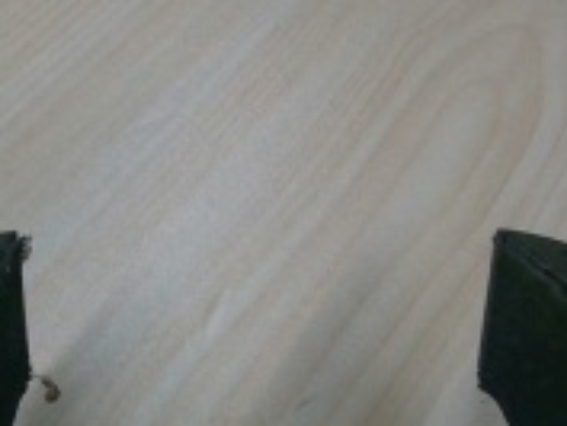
Q1. How far is the spot at pixel (389, 267) from me, looking through this camera?
[a] 8.4 cm [b] 30.3 cm [c] 19.8 cm [d] 12.9 cm
A1. d

Q2. Distance between the spot at pixel (382, 120) and the spot at pixel (40, 270) please
[a] 11.2 cm [b] 7.6 cm
A2. b

Q3. Find the distance between the spot at pixel (472, 155) and the spot at pixel (187, 75).
[a] 25.5 cm [b] 6.1 cm [c] 12.5 cm [d] 3.0 cm
A3. b

Q4. How far would I have to move to get from the spot at pixel (299, 155) to the spot at pixel (225, 385) in a straight line?
[a] 5.0 cm [b] 2.8 cm
A4. a

